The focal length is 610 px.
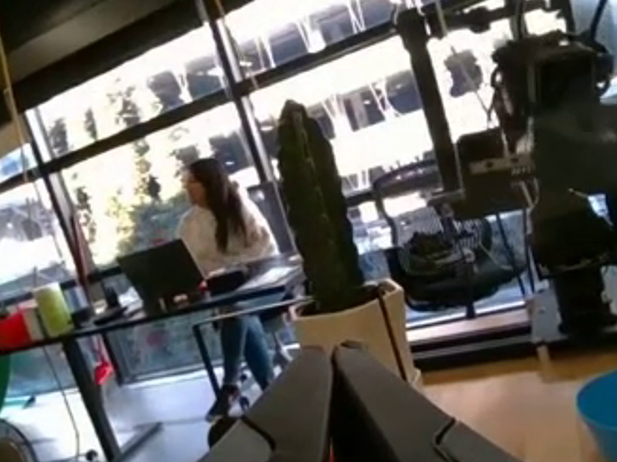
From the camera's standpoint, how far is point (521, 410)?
628 mm

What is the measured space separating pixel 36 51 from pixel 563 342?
3572mm

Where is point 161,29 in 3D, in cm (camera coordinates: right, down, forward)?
(-84.0, -114.3, 347.7)

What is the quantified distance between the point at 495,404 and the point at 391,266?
7.527 ft

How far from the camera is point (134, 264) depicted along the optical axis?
2567 millimetres

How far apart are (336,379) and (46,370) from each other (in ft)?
13.008

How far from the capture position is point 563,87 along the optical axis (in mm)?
560

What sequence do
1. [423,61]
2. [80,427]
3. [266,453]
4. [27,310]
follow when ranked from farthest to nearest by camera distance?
[80,427] > [27,310] > [423,61] > [266,453]

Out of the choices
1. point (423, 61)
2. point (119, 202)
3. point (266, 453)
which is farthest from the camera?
point (119, 202)

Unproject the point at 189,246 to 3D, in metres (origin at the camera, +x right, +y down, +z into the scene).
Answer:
(-0.521, 0.067, 2.640)

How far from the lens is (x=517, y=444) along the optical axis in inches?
22.23

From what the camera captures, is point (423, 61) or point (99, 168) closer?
point (423, 61)

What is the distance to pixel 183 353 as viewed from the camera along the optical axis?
372.5 centimetres

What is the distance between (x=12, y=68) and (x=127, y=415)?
2.170m

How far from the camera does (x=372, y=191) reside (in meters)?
3.400

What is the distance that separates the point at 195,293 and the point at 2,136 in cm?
220.5

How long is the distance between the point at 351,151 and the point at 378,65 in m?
0.473

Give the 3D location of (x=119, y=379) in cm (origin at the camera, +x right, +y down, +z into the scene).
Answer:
(-124.5, 98.2, 391.1)

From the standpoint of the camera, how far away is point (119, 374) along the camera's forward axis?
3900 mm

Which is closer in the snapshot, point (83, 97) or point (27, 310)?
point (27, 310)

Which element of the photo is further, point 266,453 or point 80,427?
point 80,427

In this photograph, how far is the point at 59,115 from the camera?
3.789 metres

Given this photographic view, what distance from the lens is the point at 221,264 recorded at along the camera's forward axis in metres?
2.649
